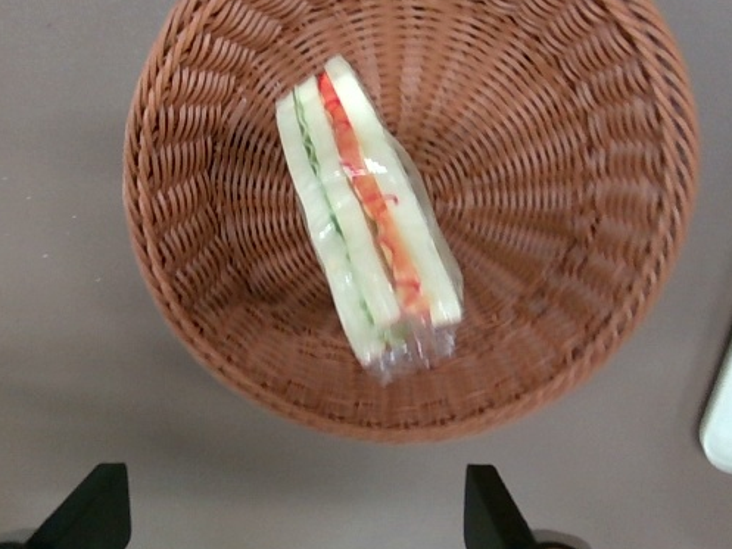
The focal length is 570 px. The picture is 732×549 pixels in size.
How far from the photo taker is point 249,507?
1.463 ft

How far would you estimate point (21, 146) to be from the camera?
335 millimetres

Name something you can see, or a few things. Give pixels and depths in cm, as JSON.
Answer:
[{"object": "sandwich", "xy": [367, 217], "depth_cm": 25.8}]

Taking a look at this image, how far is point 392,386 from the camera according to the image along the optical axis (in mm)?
371

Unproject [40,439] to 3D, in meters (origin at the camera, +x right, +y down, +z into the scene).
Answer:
(-0.248, 0.126, 0.420)

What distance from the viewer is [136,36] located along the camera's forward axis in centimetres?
31.3

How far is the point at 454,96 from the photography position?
313 mm

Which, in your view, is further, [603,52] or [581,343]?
[581,343]

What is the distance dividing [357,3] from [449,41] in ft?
0.172

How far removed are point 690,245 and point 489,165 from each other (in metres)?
0.145

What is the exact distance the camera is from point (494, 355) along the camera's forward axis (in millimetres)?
365

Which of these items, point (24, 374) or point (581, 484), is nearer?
point (24, 374)

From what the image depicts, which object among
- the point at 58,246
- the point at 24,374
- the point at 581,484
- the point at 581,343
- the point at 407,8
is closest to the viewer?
the point at 407,8

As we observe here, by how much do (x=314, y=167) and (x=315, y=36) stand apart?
7.9 cm

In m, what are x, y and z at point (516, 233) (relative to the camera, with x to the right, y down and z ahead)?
(0.089, -0.024, 0.345)

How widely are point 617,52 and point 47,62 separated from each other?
0.302 m

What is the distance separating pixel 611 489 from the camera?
440 mm

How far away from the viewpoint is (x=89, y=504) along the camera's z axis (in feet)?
0.397
